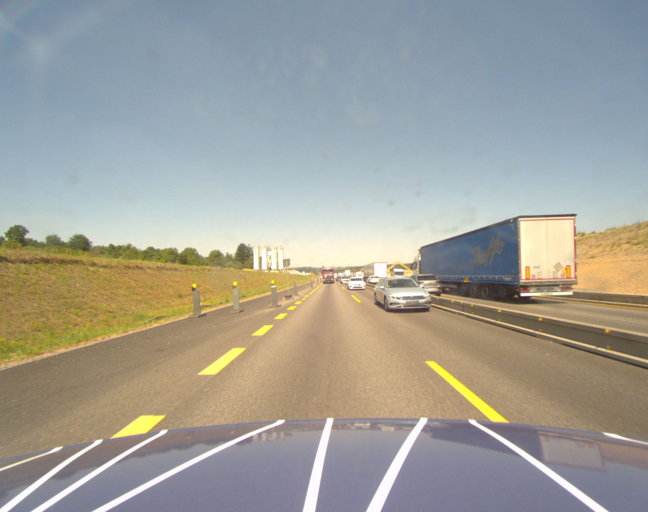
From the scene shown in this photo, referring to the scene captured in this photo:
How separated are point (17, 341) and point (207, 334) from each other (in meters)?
5.46

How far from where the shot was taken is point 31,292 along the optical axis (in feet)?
36.2

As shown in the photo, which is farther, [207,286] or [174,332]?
[207,286]

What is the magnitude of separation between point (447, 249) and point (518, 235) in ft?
25.0

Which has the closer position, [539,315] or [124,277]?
[539,315]

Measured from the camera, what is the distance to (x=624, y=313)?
389 inches

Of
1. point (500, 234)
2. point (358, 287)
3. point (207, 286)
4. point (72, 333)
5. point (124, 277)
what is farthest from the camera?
point (358, 287)

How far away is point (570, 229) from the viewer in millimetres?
11520

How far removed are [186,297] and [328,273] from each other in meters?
41.5

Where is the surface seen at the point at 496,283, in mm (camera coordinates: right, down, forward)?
(8811, 1427, 13831)

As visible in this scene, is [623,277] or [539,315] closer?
[539,315]

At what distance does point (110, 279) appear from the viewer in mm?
15904

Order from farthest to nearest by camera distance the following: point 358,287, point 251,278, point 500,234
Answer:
1. point 251,278
2. point 358,287
3. point 500,234

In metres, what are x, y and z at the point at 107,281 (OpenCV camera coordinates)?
(-11.90, 1.48, 15.42)

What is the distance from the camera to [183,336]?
8.44 m

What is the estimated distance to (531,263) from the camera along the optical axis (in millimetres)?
11478

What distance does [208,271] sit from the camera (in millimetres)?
30320

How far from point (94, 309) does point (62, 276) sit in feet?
9.78

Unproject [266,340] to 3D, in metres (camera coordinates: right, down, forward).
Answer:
(-1.57, 2.31, 7.36)

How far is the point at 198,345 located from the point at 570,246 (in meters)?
14.5

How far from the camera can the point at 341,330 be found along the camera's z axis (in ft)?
27.8

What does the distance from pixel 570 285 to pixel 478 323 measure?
20.8 ft

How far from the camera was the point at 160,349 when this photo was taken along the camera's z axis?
689 cm
